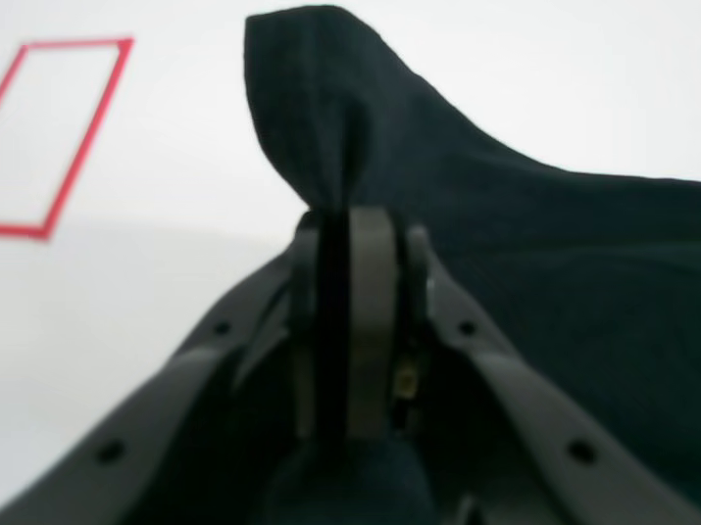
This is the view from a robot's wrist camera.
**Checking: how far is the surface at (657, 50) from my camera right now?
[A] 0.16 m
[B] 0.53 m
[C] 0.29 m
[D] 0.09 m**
C

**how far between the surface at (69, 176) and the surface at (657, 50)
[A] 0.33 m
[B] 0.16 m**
A

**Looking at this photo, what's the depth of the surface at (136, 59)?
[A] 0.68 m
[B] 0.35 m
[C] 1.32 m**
B

